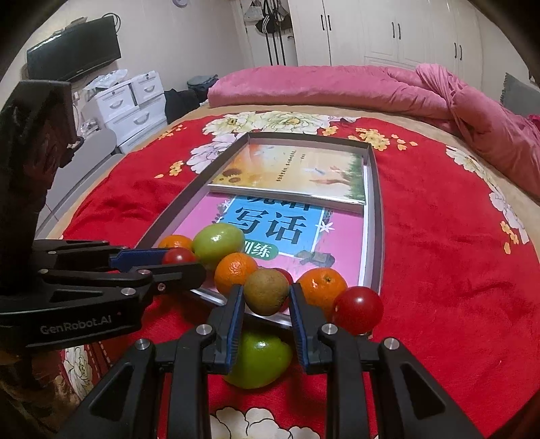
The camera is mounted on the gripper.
<question>Width of the brown kiwi please.</question>
<answer>2.4 centimetres.</answer>
<question>Need depth of the brown kiwi from the camera.</question>
<answer>10.7 centimetres.</answer>
<question>How far are the brown kiwi at (265, 287) and the green fruit at (265, 357) from each other?</question>
<answer>4.9 centimetres.</answer>
